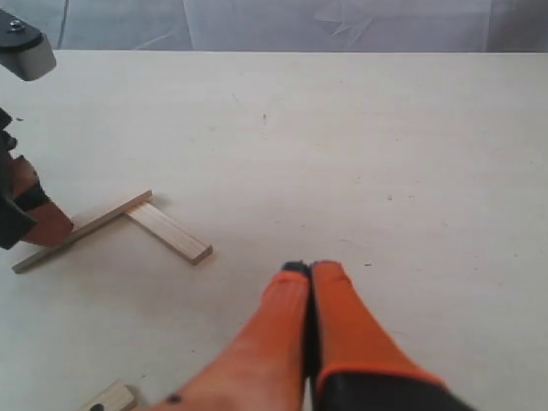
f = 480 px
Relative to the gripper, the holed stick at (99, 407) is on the left.
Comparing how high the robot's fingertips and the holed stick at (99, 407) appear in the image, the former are higher.
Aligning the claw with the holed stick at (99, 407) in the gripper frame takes 0.118m to the left and 0.147m down.
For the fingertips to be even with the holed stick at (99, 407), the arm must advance 0.109m.
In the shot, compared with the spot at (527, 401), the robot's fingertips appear higher.
